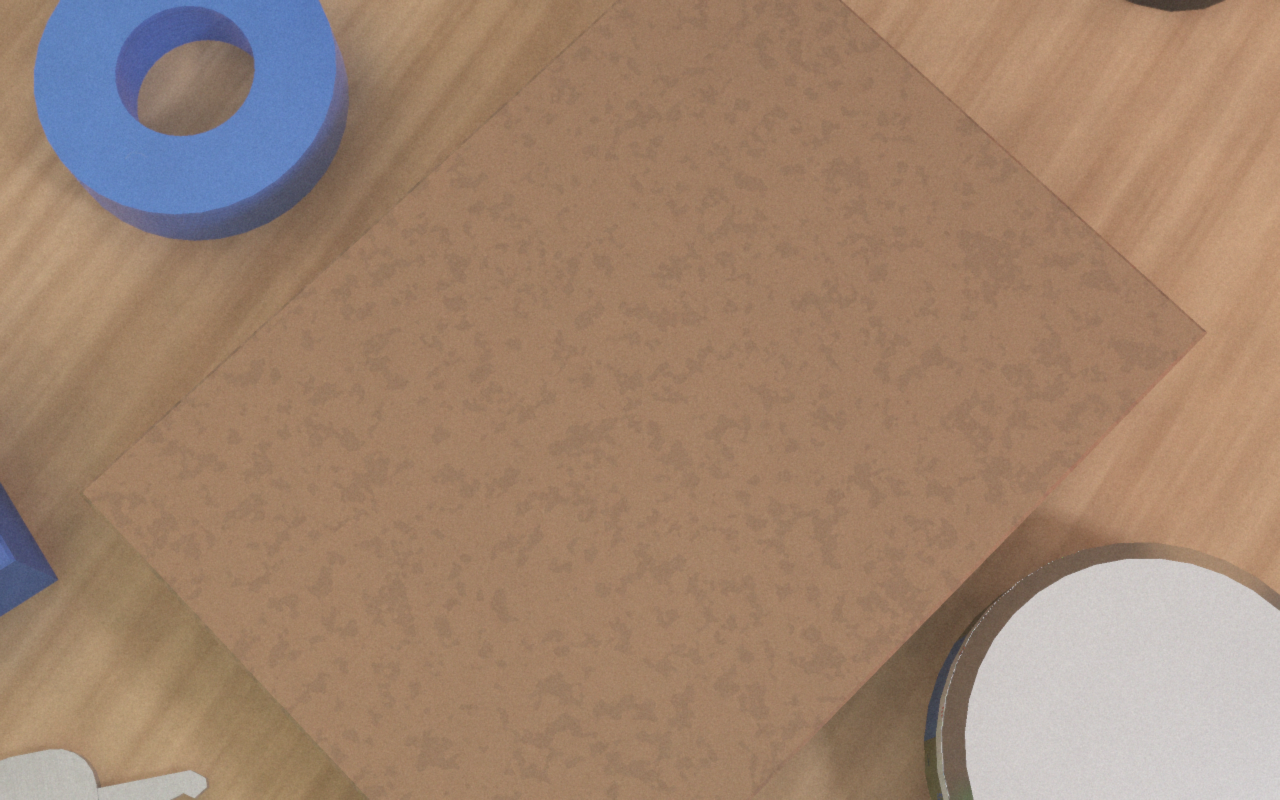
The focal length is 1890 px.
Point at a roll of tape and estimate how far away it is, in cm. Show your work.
Position in the image: (216, 162)
Edges: (40, 120), (346, 120)
Size in the image = 346 - 40 = 306 px
Real size ≈ 6.9 cm
Distance = focal length * real size / size in the image = 1890 * 6.9 / 306 = 42.6 cm
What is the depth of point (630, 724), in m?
0.37
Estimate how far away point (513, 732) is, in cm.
37.0
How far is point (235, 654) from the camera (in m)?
0.37
